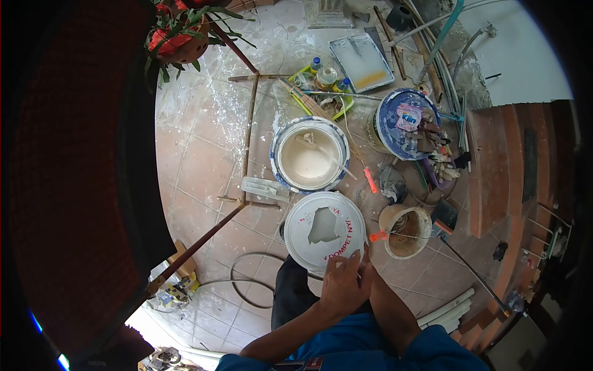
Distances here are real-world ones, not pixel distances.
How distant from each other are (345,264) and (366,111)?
3.099 ft

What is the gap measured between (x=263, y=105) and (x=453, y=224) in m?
1.522

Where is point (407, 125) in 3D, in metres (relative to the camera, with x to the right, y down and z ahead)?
(0.434, -0.260, 0.616)

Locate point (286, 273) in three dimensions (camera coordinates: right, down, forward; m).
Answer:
(-0.041, 0.329, 0.717)

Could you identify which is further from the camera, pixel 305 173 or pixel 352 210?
pixel 305 173

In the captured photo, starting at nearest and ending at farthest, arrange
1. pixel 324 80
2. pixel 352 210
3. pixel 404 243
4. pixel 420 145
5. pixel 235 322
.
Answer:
pixel 352 210
pixel 420 145
pixel 324 80
pixel 404 243
pixel 235 322

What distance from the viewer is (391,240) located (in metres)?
1.037

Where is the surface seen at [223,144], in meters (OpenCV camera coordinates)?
(-0.447, -0.289, 1.068)

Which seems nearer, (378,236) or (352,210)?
(352,210)

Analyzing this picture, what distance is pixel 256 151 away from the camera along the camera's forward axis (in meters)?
1.081

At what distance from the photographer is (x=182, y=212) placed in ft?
3.923

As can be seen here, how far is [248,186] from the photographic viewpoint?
3.345 feet

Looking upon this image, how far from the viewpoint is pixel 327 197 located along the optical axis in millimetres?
413

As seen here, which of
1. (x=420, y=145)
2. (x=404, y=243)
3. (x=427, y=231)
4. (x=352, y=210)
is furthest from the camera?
(x=404, y=243)

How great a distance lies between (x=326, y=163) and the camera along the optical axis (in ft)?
2.282

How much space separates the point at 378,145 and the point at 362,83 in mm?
364

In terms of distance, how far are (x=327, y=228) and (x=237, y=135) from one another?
2.771 feet

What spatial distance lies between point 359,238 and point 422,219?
30.23 inches

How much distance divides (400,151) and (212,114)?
3.495ft

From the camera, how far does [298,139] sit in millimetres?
628

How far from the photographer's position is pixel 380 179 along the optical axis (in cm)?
101.6

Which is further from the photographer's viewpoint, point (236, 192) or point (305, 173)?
point (236, 192)

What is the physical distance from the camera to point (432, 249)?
1.136 meters
